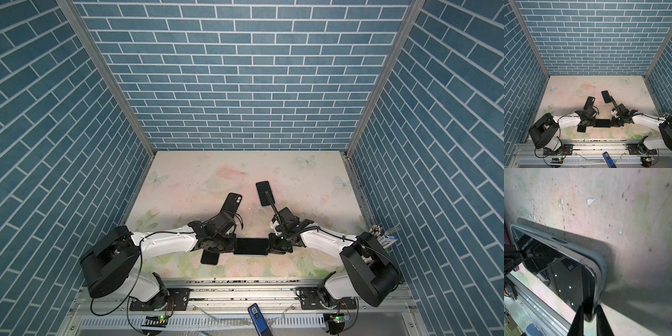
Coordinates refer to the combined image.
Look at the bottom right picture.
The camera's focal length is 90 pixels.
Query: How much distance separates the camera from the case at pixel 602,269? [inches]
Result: 3.1 inches.
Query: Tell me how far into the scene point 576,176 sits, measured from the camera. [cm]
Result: 7.2 centimetres.
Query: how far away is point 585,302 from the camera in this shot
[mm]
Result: 93 millimetres.
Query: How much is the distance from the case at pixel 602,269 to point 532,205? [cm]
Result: 10.5 centimetres.
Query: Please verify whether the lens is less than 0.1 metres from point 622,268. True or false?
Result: True.
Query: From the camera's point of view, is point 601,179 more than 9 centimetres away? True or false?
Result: False.
